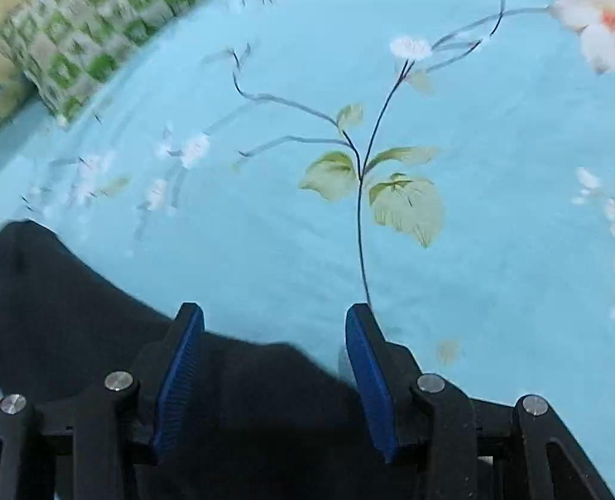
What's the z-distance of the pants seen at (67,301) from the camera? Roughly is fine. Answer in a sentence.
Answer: The camera is separated from the pants seen at (67,301) by 19 centimetres.
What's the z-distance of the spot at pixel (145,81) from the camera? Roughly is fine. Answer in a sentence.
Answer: The camera is separated from the spot at pixel (145,81) by 33 centimetres.
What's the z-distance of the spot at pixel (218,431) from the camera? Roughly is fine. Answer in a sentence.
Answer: The camera is separated from the spot at pixel (218,431) by 14 centimetres.
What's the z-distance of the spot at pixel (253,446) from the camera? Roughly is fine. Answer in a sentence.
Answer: The camera is separated from the spot at pixel (253,446) by 14 centimetres.
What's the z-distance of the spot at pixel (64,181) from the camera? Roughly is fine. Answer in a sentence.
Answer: The camera is separated from the spot at pixel (64,181) by 30 centimetres.
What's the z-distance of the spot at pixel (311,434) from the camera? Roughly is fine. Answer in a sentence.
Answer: The camera is separated from the spot at pixel (311,434) by 13 centimetres.
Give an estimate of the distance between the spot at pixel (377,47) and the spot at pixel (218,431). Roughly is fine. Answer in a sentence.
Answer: The estimated distance from the spot at pixel (218,431) to the spot at pixel (377,47) is 25 centimetres.
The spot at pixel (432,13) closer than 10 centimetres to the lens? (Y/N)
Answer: N.
